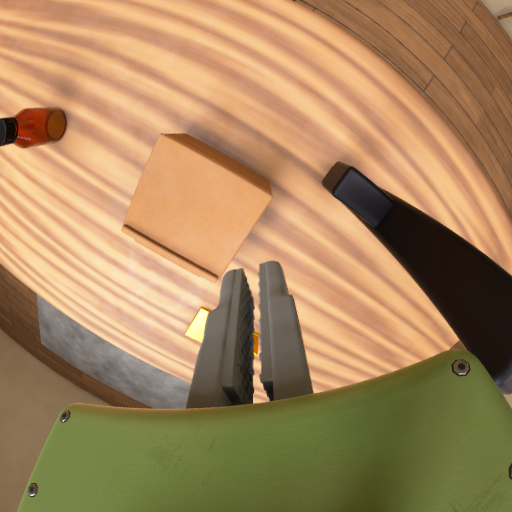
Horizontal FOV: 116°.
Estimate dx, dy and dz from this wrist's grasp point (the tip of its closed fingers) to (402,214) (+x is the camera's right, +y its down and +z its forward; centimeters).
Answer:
(9.8, -3.4, 0.2)

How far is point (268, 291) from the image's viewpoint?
100mm

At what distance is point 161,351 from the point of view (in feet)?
1.754

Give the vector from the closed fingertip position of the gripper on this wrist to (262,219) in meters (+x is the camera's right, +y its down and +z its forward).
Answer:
(0.010, -0.062, 0.236)

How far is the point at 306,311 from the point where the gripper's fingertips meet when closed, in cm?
34.3

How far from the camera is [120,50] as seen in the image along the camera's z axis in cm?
25.8

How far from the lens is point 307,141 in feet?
1.069

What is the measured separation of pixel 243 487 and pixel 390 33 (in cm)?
140.6

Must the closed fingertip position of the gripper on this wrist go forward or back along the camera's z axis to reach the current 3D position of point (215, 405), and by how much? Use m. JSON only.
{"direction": "back", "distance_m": 0.089}

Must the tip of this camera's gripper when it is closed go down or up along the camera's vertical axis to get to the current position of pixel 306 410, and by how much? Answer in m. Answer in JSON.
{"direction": "down", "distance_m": 0.021}

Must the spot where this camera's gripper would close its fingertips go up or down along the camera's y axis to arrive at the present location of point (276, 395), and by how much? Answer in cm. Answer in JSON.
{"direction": "down", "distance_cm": 2.8}

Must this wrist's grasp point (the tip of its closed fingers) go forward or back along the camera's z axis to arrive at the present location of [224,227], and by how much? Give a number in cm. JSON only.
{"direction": "forward", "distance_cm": 14.2}

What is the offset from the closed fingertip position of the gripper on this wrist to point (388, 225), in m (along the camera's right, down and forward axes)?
(0.092, -0.028, 0.012)

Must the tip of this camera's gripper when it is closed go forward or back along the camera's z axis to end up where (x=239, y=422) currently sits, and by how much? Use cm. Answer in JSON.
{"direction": "back", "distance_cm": 10.6}

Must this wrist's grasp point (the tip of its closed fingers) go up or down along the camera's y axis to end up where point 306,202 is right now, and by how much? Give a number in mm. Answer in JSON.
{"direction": "up", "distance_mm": 87}

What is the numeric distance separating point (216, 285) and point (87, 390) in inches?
113.24

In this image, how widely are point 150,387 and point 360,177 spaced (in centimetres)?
234.5

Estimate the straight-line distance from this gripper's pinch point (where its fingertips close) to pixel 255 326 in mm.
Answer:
361

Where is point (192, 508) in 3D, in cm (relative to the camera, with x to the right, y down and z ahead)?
(-1.0, 4.1, 2.5)

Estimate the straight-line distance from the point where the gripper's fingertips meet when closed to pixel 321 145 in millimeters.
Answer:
261
